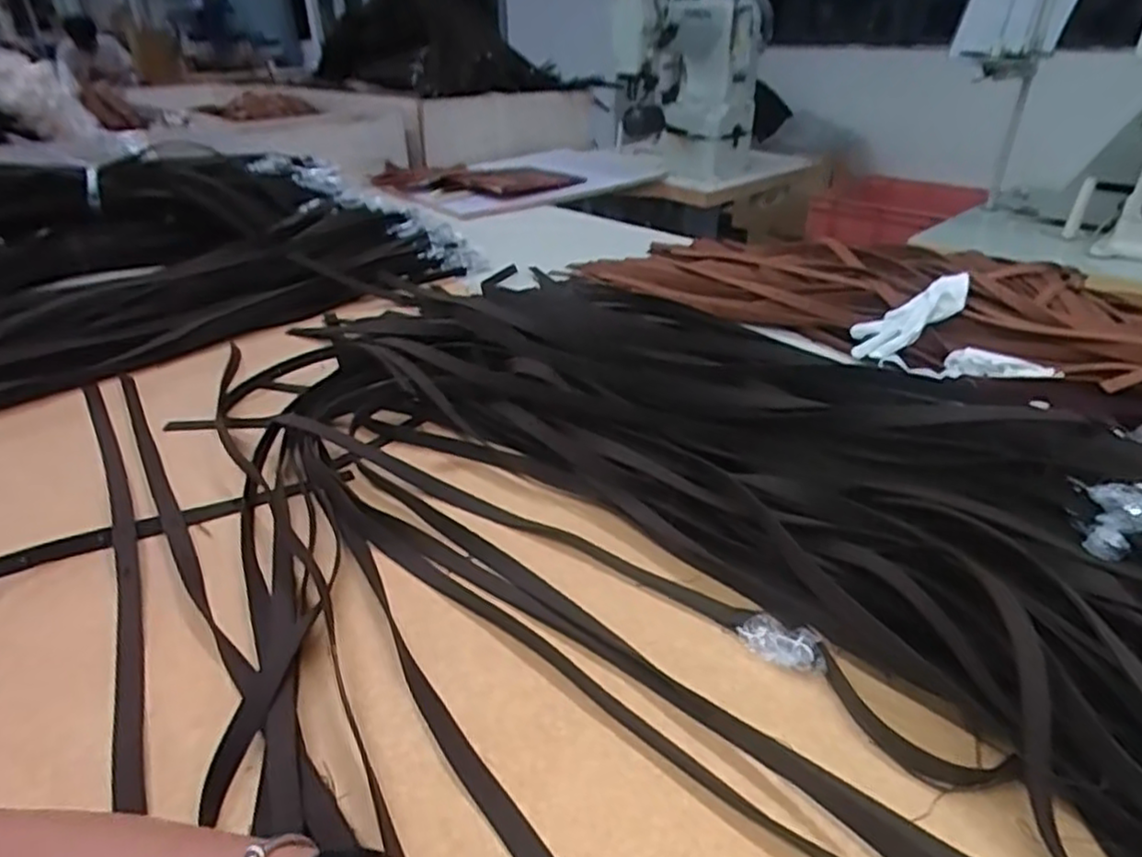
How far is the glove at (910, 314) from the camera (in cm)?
82.4
